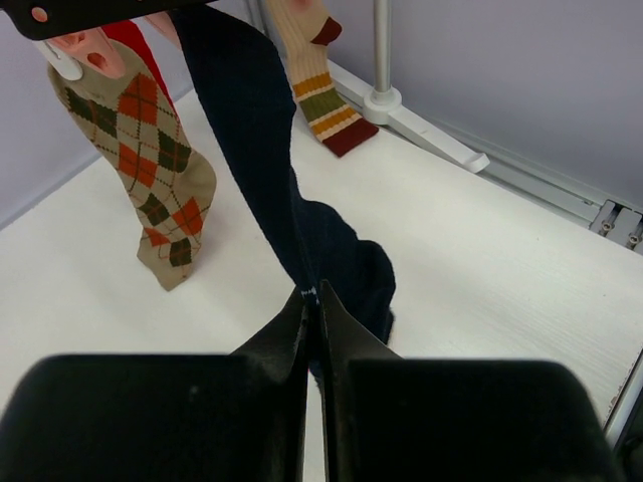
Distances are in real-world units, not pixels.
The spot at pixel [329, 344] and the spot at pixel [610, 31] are 480 mm apart.
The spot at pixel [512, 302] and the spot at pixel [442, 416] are 421 mm apart.
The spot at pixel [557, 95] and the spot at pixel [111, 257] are 583 mm apart.
